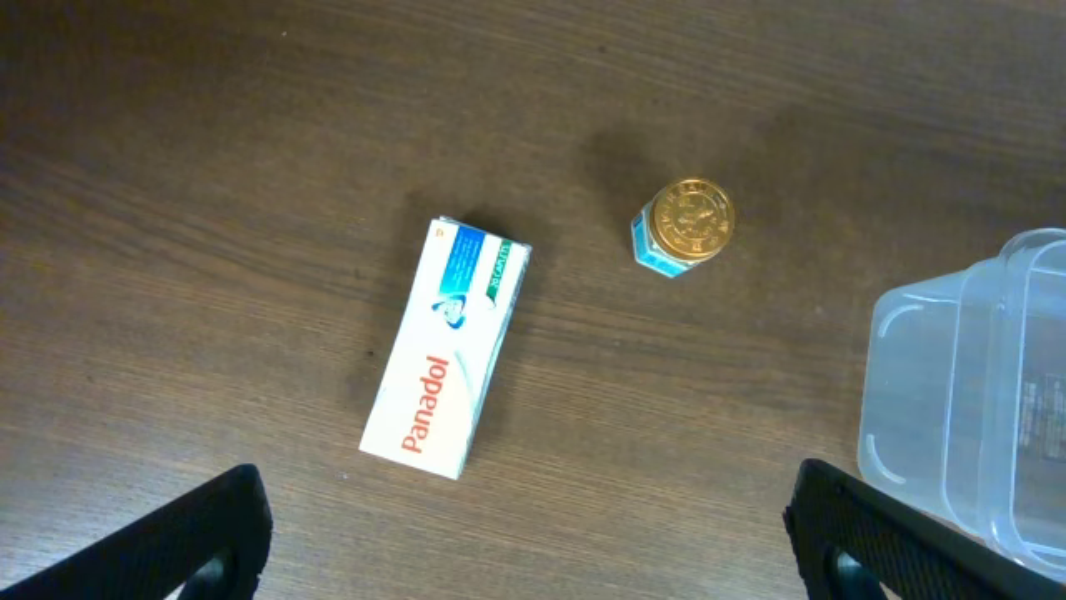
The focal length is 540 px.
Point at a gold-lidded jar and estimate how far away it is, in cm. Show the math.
Location: (687, 222)
Edge pixels: (662, 190), (700, 261)
Apparent span = √((700 − 662)² + (261 − 190)²) = 81 px
Real span ≈ 3.8 cm
Depth = focal length × real span / apparent span = 540 × 3.8 / 81 = 25.3 cm
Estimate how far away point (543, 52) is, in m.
0.317
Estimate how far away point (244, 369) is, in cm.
28.8
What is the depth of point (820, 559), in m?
0.086
